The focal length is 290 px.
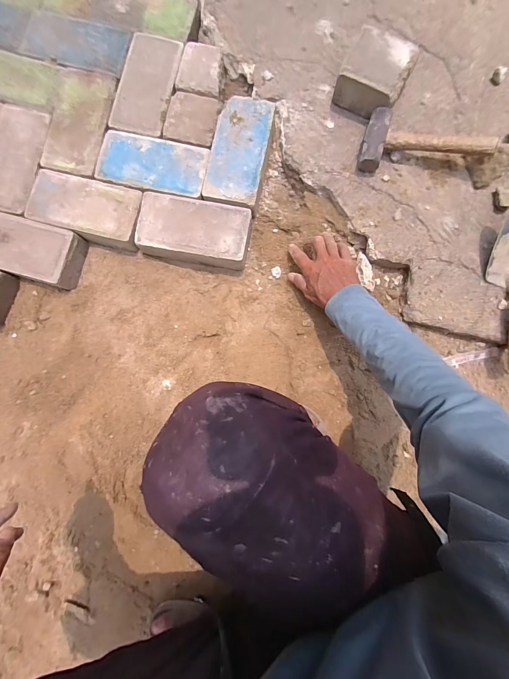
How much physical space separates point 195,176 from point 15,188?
34.7cm

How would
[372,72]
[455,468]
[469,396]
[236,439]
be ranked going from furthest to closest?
[372,72] > [469,396] > [455,468] > [236,439]

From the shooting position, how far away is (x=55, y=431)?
0.569 metres

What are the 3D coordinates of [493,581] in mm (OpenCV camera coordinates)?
(130, 131, 158)

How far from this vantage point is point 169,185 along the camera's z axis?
1.835 ft

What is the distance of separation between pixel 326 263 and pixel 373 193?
0.188 meters

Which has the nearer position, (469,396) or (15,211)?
(469,396)

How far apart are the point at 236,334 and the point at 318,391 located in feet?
0.659

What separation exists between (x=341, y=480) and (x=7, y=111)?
2.849ft

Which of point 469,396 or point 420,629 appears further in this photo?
point 469,396

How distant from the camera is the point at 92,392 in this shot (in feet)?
1.908

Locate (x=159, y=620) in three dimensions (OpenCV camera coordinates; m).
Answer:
(-0.167, 0.498, 0.515)

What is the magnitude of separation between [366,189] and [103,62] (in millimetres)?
588

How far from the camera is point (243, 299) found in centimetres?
59.7

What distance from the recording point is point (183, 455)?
0.613 ft

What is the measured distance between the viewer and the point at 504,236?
1.648ft

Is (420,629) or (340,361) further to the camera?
(340,361)

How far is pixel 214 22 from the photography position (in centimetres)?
61.1

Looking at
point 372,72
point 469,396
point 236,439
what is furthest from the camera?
point 372,72

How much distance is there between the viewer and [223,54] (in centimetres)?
61.0

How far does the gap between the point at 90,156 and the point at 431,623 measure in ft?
2.607

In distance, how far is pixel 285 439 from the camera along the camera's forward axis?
0.692 feet

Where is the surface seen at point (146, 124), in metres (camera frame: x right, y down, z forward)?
(-0.211, -0.422, 0.570)
